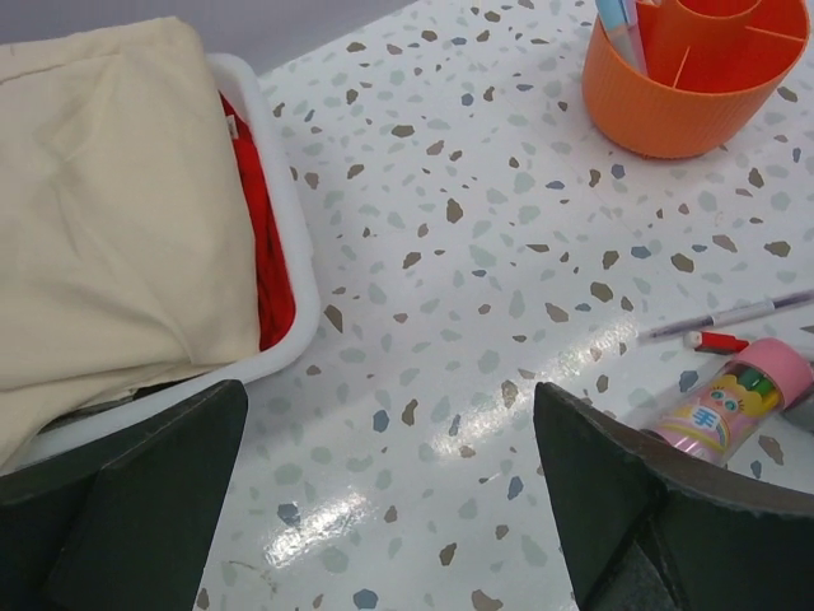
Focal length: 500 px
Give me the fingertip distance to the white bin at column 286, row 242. Right now, the white bin at column 286, row 242 is 184mm from the gripper tips.
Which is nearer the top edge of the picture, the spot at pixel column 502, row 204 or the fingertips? The spot at pixel column 502, row 204 is closer to the top edge than the fingertips.
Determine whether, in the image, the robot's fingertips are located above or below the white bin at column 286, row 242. In the image, the robot's fingertips are below the white bin at column 286, row 242.
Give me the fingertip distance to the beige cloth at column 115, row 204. Right now, the beige cloth at column 115, row 204 is 230mm from the gripper tips.
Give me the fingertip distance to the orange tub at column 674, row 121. Right now, the orange tub at column 674, row 121 is 346mm from the gripper tips.
